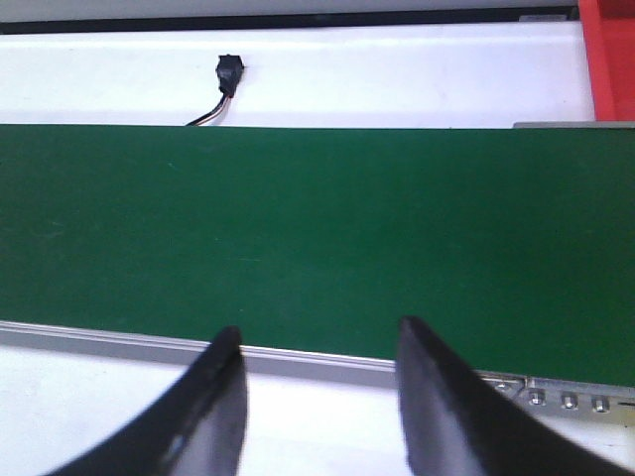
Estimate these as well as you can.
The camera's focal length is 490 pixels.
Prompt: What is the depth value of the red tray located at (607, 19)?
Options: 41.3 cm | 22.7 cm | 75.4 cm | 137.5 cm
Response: 41.3 cm

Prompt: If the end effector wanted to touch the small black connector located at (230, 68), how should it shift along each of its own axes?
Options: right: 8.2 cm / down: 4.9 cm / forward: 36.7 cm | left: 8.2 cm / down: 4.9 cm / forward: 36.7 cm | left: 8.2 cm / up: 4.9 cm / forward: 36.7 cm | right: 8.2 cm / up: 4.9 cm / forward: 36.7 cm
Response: left: 8.2 cm / up: 4.9 cm / forward: 36.7 cm

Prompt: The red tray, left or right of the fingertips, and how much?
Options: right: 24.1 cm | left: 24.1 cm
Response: right: 24.1 cm

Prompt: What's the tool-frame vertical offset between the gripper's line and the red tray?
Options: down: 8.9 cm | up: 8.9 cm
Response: up: 8.9 cm

